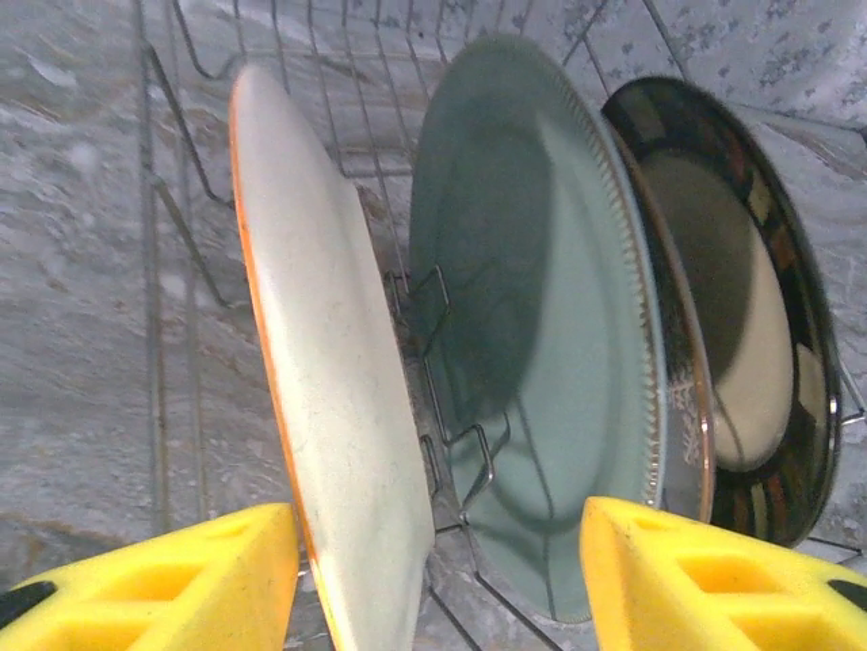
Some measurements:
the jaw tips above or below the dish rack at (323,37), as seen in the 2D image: Below
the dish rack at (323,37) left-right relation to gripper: Left
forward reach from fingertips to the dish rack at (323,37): 42 cm
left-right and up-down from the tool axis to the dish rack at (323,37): Left: 9 cm and up: 10 cm
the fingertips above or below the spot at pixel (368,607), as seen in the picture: Above
